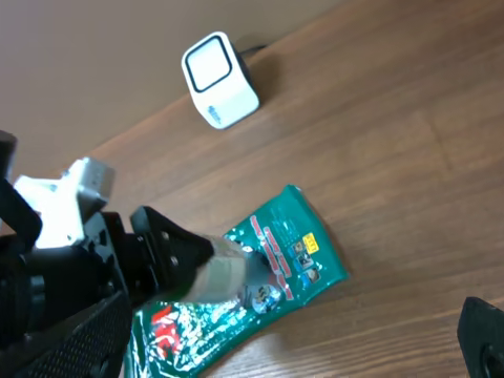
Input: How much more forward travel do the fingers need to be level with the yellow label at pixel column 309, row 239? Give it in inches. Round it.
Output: About 9 inches, forward only.
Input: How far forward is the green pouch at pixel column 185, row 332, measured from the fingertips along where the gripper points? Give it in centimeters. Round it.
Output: 21 centimeters ahead.
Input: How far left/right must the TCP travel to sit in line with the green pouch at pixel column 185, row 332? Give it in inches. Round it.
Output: My estimate is 5 inches to the left.
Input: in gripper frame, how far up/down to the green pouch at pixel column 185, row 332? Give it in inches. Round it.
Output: The up/down move of the end effector in its own frame that lines it up with the green pouch at pixel column 185, row 332 is 9 inches down.
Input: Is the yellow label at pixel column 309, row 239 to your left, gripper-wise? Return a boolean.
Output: false
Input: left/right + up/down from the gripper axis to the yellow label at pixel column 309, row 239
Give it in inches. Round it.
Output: Move 1 inch to the right and 5 inches down.
